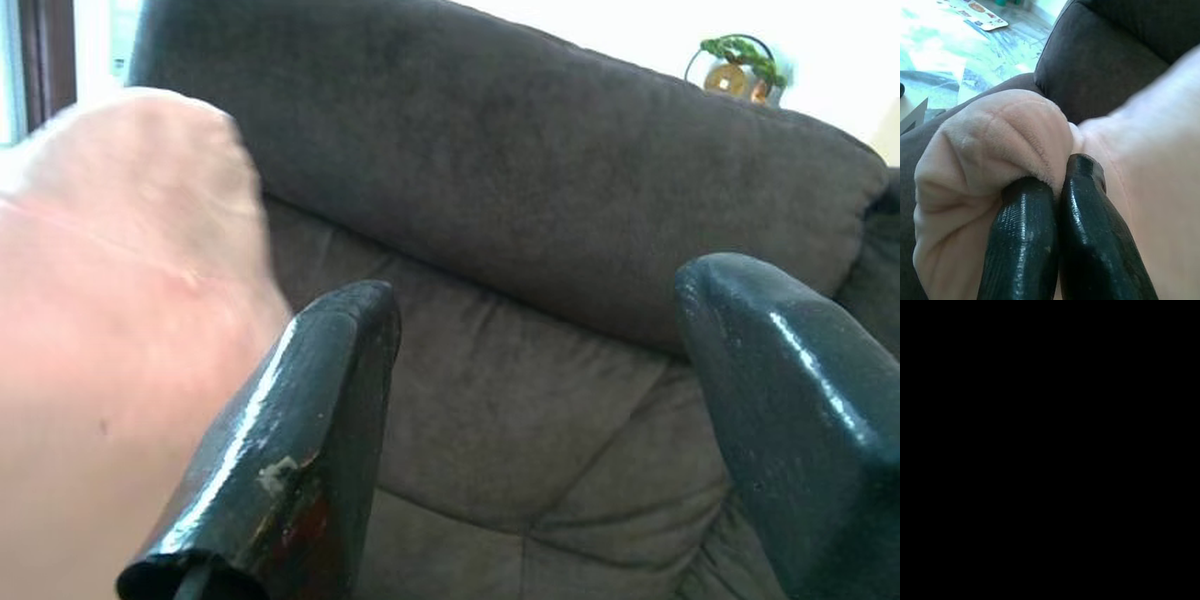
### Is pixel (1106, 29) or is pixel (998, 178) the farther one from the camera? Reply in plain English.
Between pixel (1106, 29) and pixel (998, 178), the greater distance from the camera belongs to pixel (1106, 29).

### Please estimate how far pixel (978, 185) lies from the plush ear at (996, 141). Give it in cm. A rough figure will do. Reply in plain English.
The distance separating pixel (978, 185) and the plush ear at (996, 141) is roughly 2 cm.

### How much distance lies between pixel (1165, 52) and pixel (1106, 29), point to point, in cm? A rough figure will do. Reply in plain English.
Going straight from pixel (1165, 52) to pixel (1106, 29) covers 12 cm.

